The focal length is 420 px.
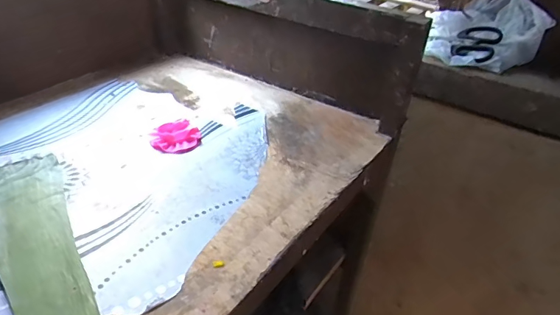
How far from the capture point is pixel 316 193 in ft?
1.807

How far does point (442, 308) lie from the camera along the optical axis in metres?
0.891

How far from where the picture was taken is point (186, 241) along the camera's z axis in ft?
1.522

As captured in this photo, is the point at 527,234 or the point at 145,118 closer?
the point at 145,118

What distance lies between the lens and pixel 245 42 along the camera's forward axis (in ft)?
2.677

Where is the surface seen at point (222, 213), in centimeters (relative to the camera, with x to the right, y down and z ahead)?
(-6.9, 6.8, 50.5)

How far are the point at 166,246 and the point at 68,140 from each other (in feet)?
0.868

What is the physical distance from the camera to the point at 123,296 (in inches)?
15.58

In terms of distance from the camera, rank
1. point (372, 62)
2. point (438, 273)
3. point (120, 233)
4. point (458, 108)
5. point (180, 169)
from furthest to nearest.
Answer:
point (438, 273)
point (458, 108)
point (372, 62)
point (180, 169)
point (120, 233)

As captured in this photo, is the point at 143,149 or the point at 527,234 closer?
the point at 143,149

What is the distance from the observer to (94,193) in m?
0.516

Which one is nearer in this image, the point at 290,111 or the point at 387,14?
the point at 387,14

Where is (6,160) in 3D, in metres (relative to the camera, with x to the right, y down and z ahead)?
(-0.363, 0.003, 0.552)

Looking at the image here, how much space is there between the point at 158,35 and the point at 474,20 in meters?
0.594

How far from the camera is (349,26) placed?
25.67 inches

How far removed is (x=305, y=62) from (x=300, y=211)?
0.335 metres

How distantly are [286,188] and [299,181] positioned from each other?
0.083 feet

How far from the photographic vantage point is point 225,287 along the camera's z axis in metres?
0.416

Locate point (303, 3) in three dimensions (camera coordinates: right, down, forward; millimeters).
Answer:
(38, -250, 690)

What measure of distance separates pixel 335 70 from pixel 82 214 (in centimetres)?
45.5

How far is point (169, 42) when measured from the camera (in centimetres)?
89.0

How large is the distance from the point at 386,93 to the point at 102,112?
1.494 ft

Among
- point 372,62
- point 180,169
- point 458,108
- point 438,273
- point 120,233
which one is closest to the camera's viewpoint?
point 120,233
